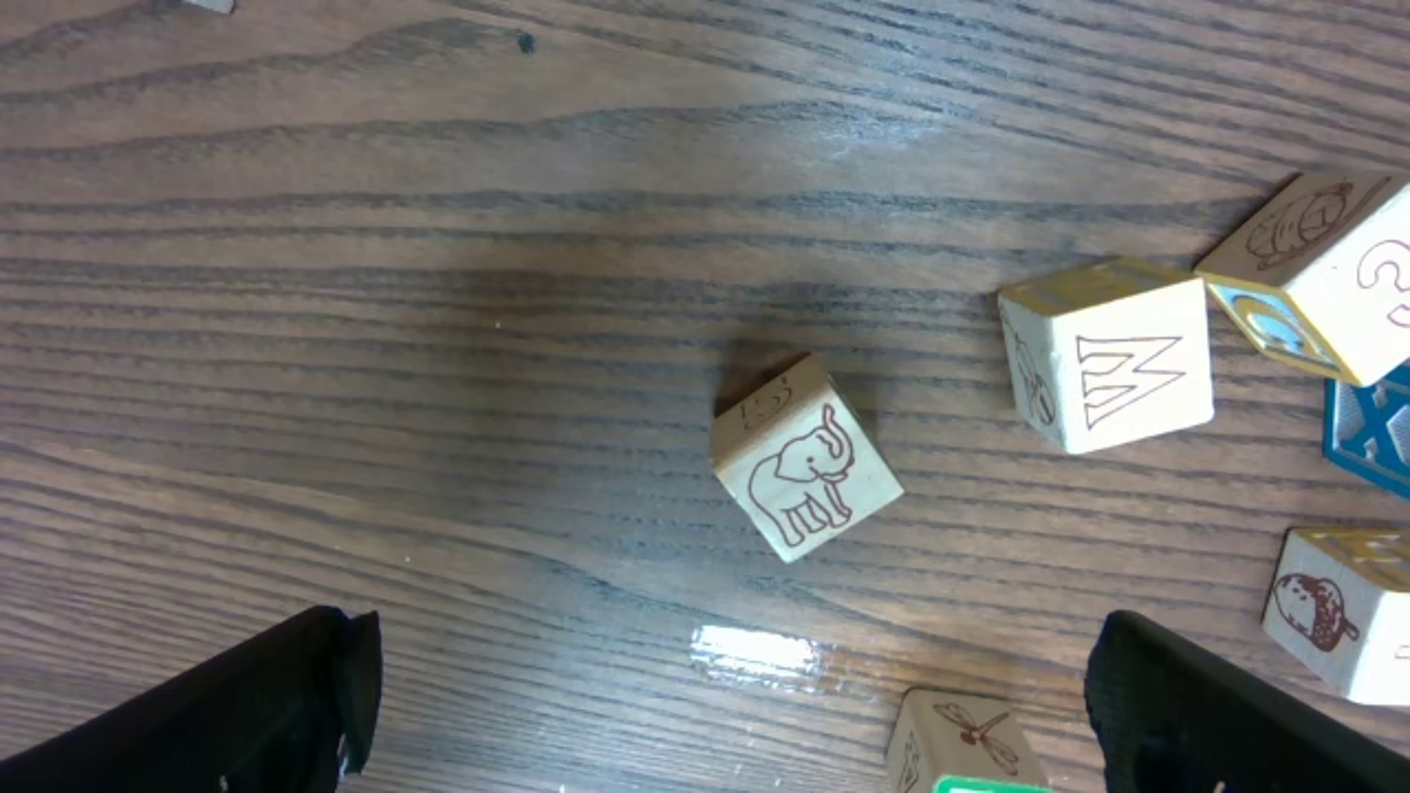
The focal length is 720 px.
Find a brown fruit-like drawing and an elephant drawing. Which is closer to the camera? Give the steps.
Brown fruit-like drawing: pixel (1309, 598), depth ~ 17.7 cm
Elephant drawing: pixel (796, 476), depth ~ 14.9 cm
Depths: 14.9 < 17.7
Closer: elephant drawing
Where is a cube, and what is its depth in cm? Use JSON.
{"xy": [1104, 320], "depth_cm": 14.0}
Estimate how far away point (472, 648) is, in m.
0.201
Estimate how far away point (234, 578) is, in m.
0.195
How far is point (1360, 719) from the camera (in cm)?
20.4
